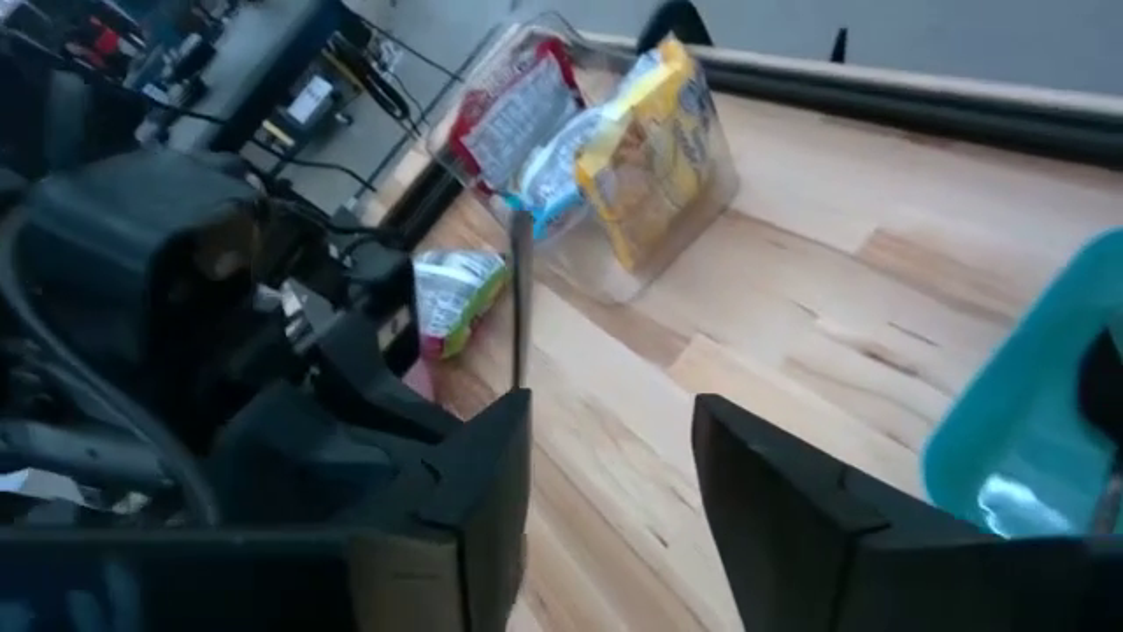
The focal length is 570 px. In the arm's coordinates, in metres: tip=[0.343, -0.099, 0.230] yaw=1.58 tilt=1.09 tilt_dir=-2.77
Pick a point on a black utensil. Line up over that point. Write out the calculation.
Black utensil: pixel (1094, 394)
Where the gripper would land: (863, 599)
Gap right in the image: about 0.118 m
Gap up in the image: about 0.069 m
Image right, in the arm's axes = (cos(yaw), sin(yaw)) = (cos(1.58), sin(1.58)) = (-0.009, 1.000)
Image up, in the arm's axes = (-sin(yaw), cos(yaw)) = (-1.000, -0.009)
Move = gap right * image right + gap up * image up = 0.118 * (-0.009, 1.000) + 0.069 * (-1.000, -0.009) = (-0.070, 0.117) m
Goal = tip + move = (0.343, -0.099) + (-0.070, 0.117) = (0.273, 0.018) m
Distance to move = sqrt((-0.070)^2 + 0.117^2) = 0.136 m
Lined up before the move (within 0.02 m)? 0.136 >= 0.02, so no
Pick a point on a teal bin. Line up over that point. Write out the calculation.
Teal bin: pixel (1015, 455)
Where the gripper would land: (863, 599)
Gap right in the image: about 0.082 m
Gap up in the image: about 0.052 m
Image right, in the arm's axes = (cos(yaw), sin(yaw)) = (cos(1.58), sin(1.58)) = (-0.009, 1.000)
Image up, in the arm's axes = (-sin(yaw), cos(yaw)) = (-1.000, -0.009)
Move = gap right * image right + gap up * image up = 0.082 * (-0.009, 1.000) + 0.052 * (-1.000, -0.009) = (-0.053, 0.082) m
Goal = tip + move = (0.343, -0.099) + (-0.053, 0.082) = (0.290, -0.017) m
Distance to move = sqrt((-0.053)^2 + 0.082^2) = 0.098 m
Lined up before the move (within 0.02 m)? 0.098 >= 0.02, so no
